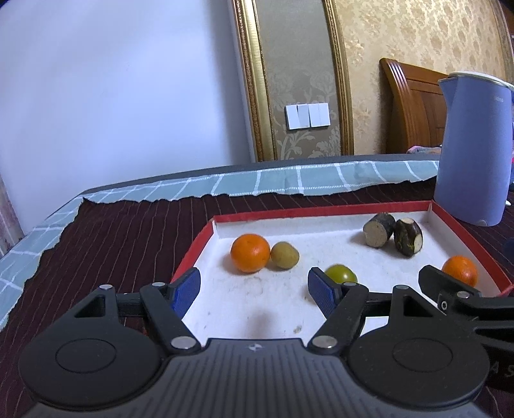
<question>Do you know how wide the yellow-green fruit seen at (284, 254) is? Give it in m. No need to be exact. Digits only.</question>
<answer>0.03</answer>
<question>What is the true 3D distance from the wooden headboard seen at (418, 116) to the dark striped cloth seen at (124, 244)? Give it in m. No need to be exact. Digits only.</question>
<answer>1.16</answer>
